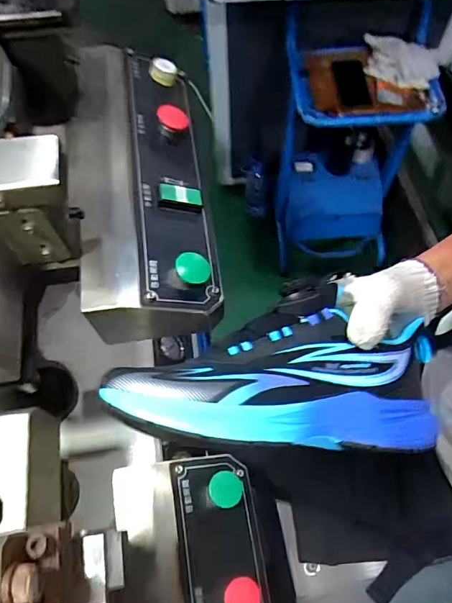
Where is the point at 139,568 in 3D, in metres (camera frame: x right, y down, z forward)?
(-0.089, 0.274, 0.416)

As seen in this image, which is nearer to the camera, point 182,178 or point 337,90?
point 182,178

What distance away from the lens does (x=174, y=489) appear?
465 mm

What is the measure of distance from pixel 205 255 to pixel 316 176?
3.704ft

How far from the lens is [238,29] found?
43.67 inches

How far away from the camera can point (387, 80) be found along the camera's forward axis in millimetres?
1120

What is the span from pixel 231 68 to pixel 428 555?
4.042 ft

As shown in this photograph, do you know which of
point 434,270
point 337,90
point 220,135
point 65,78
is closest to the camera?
point 434,270

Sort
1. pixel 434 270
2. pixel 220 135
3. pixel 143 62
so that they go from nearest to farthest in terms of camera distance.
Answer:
pixel 434 270 < pixel 143 62 < pixel 220 135

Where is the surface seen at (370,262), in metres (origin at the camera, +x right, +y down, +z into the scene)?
(0.544, -0.143, 1.594)

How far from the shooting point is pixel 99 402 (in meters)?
0.650

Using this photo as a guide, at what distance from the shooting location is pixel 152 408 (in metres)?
0.262

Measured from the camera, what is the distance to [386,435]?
0.293 meters

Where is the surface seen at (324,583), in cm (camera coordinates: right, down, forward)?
(13.6, 38.8, 54.4)

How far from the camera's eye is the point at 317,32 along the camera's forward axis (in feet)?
3.934

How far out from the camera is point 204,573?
428 millimetres

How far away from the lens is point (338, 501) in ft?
1.846

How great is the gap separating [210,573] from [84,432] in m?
0.293

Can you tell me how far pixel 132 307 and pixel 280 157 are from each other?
1263mm

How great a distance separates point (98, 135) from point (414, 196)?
49.24 inches

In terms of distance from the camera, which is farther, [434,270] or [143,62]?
[143,62]

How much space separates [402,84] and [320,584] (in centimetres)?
115.1

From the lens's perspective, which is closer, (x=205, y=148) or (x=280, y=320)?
(x=280, y=320)
